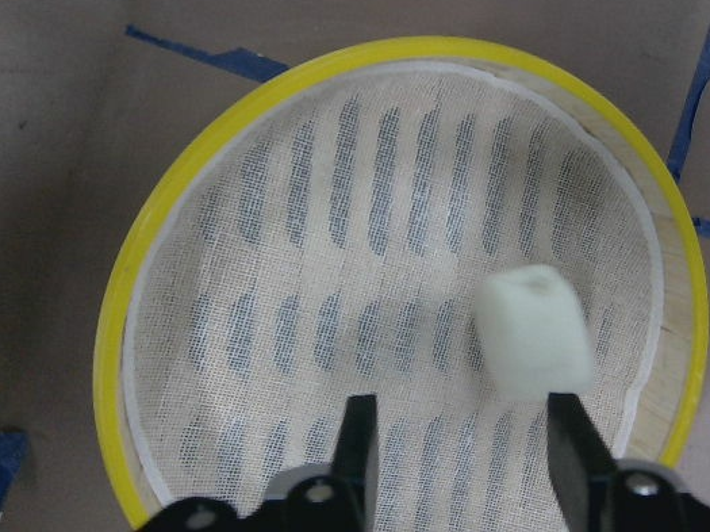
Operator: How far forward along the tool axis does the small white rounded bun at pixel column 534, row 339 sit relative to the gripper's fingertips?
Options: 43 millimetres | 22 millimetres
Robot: 43 millimetres
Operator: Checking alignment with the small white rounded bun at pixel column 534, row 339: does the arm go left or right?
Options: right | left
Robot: right
